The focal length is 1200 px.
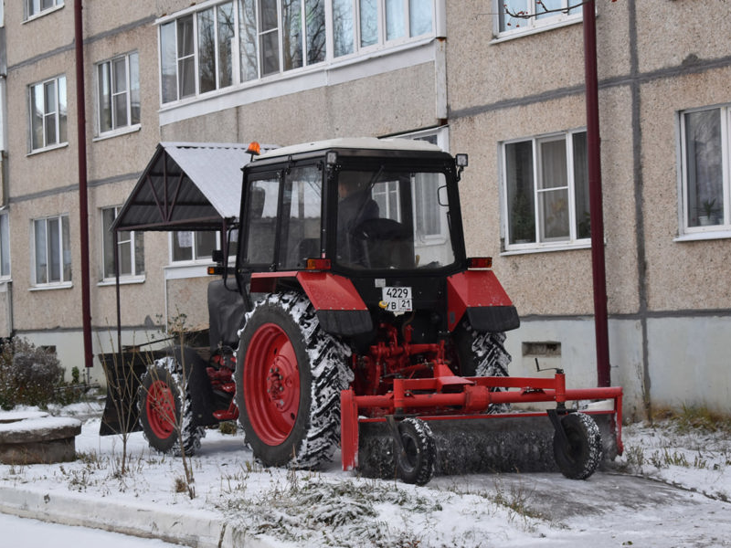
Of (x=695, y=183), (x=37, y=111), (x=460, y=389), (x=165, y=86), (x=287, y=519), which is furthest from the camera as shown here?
(x=37, y=111)

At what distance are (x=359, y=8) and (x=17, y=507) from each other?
33.9 ft

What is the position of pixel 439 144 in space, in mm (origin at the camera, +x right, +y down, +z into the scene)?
(989, -1739, 16116)

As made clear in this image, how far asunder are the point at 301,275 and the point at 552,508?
2.83 meters

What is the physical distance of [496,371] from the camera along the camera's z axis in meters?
9.47

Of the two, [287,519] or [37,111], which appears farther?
[37,111]

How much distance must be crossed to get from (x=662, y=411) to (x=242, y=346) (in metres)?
5.35

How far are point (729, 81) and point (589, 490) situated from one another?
6226 mm

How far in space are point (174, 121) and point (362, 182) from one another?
40.5ft

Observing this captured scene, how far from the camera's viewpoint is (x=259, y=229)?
10.2 metres

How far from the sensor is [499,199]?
1511 centimetres

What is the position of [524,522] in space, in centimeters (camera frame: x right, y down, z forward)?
(91, 143, 687)

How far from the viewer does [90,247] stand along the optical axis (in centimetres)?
2353

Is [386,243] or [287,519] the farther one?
[386,243]

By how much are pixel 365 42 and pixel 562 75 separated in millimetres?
3726

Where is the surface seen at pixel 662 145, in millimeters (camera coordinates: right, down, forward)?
(3278, -1415, 13223)

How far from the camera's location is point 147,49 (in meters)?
21.9

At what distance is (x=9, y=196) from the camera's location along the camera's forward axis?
2616cm

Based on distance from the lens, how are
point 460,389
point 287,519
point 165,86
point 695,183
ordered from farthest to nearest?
1. point 165,86
2. point 695,183
3. point 460,389
4. point 287,519

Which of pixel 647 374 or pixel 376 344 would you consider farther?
pixel 647 374

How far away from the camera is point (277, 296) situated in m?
9.39

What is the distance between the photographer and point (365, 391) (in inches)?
369

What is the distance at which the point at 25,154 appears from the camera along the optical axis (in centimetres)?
2563
